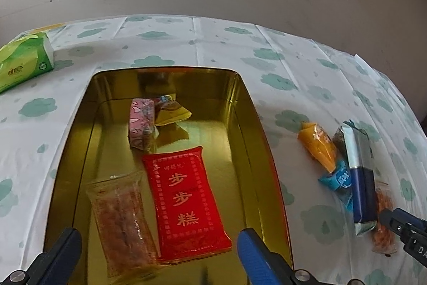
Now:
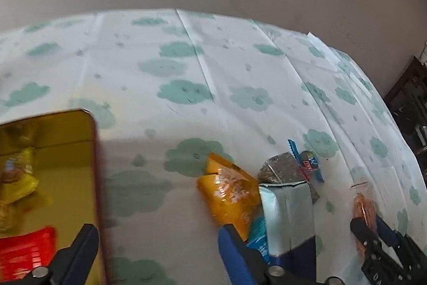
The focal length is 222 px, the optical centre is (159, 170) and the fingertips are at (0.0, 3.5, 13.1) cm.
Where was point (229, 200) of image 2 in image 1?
[324, 141]
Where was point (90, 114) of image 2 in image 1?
[237, 74]
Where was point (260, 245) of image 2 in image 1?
[342, 174]
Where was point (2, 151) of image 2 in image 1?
[142, 94]
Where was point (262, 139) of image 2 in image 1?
[332, 119]
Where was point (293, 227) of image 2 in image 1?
[362, 155]
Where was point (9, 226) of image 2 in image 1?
[152, 147]
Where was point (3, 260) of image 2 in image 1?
[156, 167]
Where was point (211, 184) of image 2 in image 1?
[311, 132]
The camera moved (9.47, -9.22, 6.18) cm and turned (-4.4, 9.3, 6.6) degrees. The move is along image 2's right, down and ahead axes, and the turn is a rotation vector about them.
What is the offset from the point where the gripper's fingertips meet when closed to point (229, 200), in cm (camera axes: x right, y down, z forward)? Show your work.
In image 1: (324, 141)
Lens distortion: too large to triangulate
Estimated depth ≈ 16.3 cm
Right of the camera ≈ 5.4 cm
Down from the camera ≈ 2.3 cm
From the fingertips = (right, down, depth) - fingertips = (5.4, 2.3, 16.3) - (0.0, 3.5, 13.1) = (5.4, -1.2, 3.2) cm
Between the fingers? no
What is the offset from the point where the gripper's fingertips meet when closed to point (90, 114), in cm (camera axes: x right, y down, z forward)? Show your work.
In image 1: (237, 74)
Lens distortion: too large to triangulate
Estimated depth ≈ 16.7 cm
Right of the camera ≈ -5.6 cm
Down from the camera ≈ -4.5 cm
From the fingertips = (right, down, depth) - fingertips = (-5.6, -4.5, 16.7) - (0.0, 3.5, 13.1) = (-5.6, -8.0, 3.6) cm
Between the fingers? no
